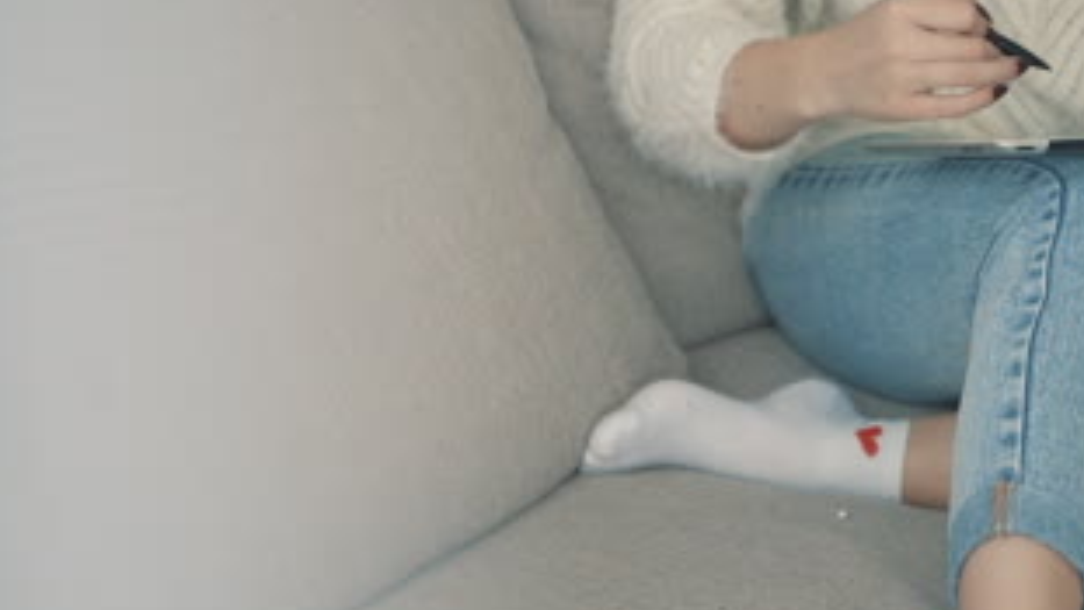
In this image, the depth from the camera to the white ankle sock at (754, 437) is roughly 1.51 m.
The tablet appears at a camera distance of 1.35 m.
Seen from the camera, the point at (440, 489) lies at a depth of 1.41 m.
